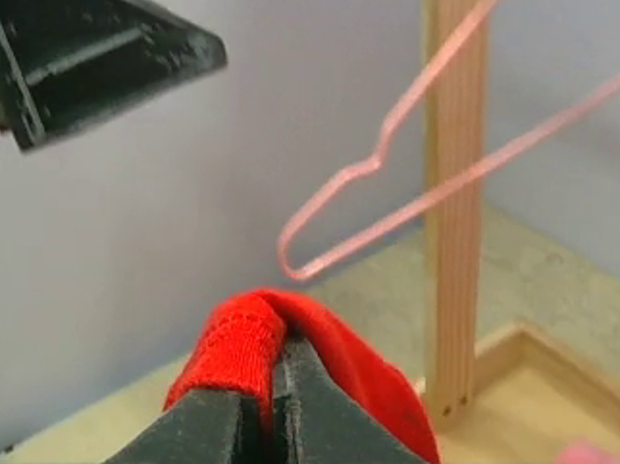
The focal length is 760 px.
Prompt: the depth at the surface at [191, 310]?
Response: 884 millimeters

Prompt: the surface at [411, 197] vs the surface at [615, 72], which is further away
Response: the surface at [411, 197]

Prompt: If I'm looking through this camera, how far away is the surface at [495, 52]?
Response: 910 millimeters

